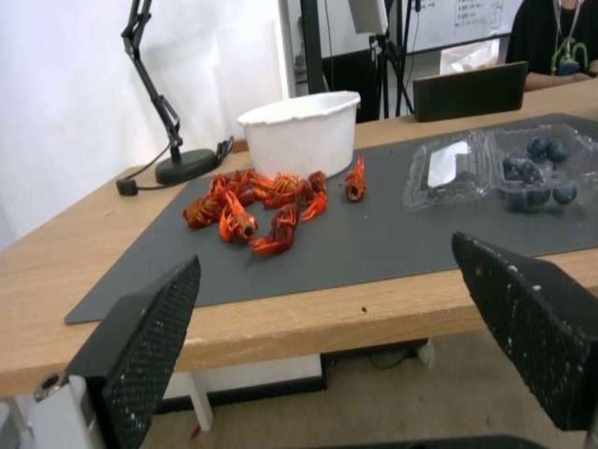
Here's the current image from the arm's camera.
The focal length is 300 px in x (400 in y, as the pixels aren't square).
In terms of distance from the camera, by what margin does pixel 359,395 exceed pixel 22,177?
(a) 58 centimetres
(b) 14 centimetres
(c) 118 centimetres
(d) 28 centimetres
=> d
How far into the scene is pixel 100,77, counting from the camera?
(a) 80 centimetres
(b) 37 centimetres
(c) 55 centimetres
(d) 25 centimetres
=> a
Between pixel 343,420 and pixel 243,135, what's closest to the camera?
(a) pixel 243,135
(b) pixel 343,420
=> a
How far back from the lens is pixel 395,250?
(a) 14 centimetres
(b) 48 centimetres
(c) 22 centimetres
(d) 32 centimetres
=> d
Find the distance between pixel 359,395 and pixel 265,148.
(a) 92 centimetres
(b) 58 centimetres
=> a
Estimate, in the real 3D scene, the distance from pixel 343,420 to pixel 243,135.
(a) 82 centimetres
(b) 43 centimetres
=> a
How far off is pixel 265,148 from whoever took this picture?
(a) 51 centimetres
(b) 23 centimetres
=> a
